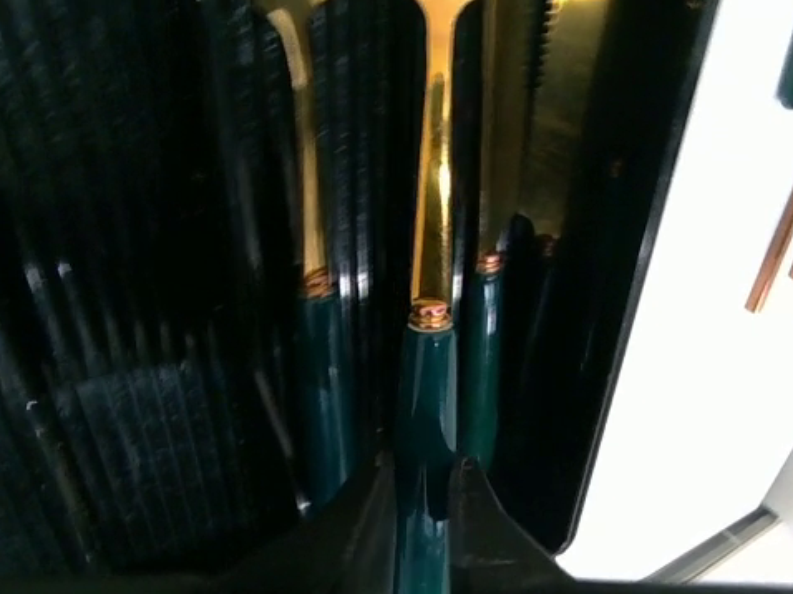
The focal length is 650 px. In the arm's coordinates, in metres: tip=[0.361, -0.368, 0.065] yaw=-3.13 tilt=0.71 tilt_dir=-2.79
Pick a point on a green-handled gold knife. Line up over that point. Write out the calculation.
Green-handled gold knife: pixel (325, 397)
Spot straight below the gripper: (350, 405)
Gap right in the picture ≈ -0.006 m
Gap up in the picture ≈ 0.004 m
Picture right, in the arm's axes = (cos(yaw), sin(yaw)) = (cos(-3.13), sin(-3.13)) = (-1.000, -0.012)
Picture up, in the arm's axes = (-sin(yaw), cos(yaw)) = (0.012, -1.000)
Move = gap right × picture right + gap up × picture up = -0.006 × (-1.000, -0.012) + 0.004 × (0.012, -1.000) = (0.006, -0.004) m
Goal = tip + move = (0.361, -0.368) + (0.006, -0.004) = (0.367, -0.372) m
Length of the move = √(0.006² + (-0.004)²) = 0.007 m
Lined up before the move (within 0.02 m)? 0.007 < 0.02, so yes
